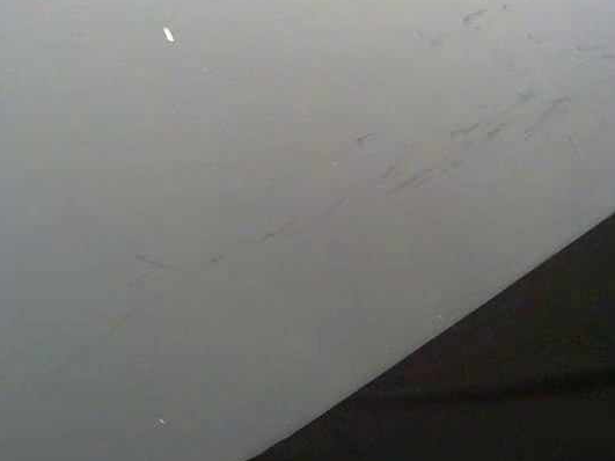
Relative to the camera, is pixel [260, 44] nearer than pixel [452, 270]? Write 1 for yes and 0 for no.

1

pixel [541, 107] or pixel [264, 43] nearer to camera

pixel [264, 43]

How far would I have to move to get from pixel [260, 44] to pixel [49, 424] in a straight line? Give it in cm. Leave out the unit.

35.5

